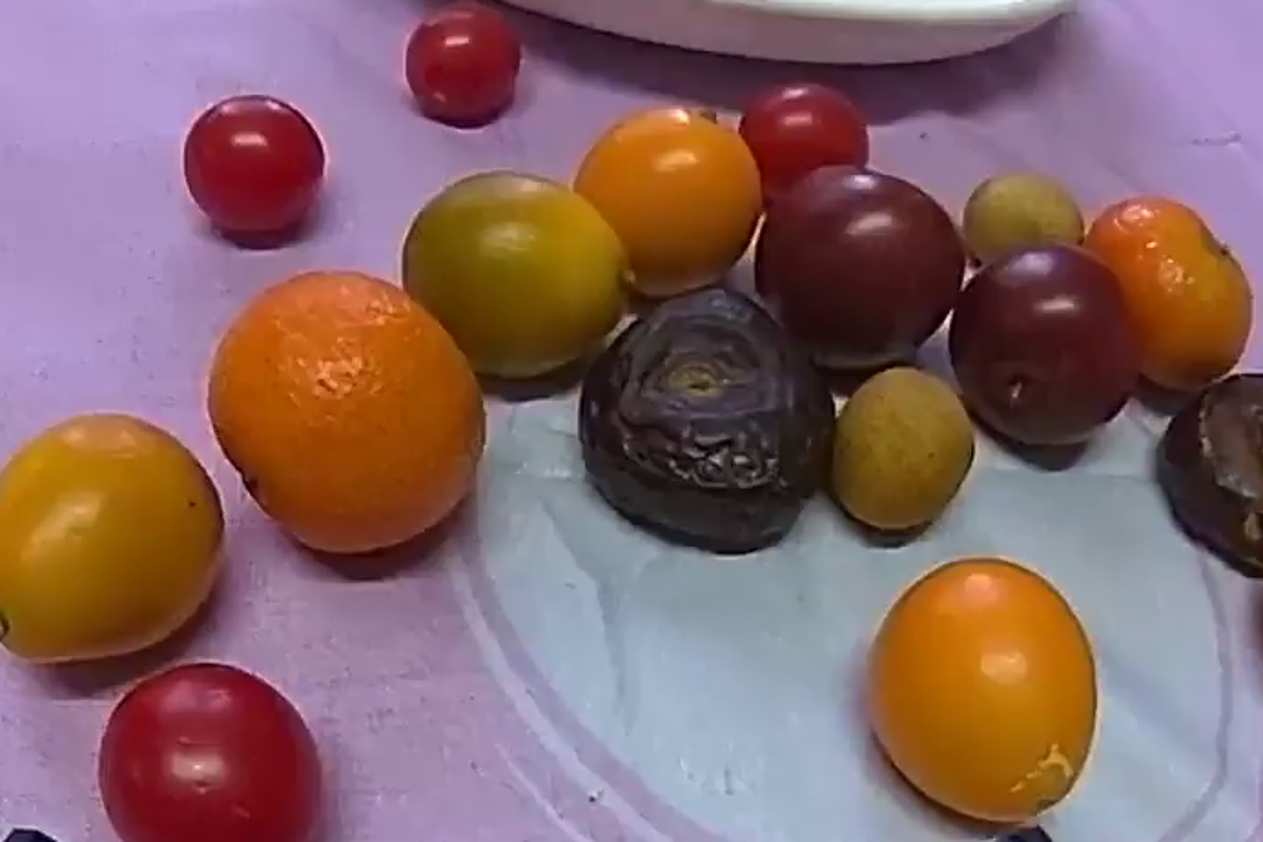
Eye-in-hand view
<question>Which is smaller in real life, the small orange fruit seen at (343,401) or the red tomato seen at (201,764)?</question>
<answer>The red tomato</answer>
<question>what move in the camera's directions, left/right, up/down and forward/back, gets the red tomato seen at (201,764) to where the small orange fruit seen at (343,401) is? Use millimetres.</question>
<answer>15 mm to the right, 49 mm up and 24 mm forward</answer>
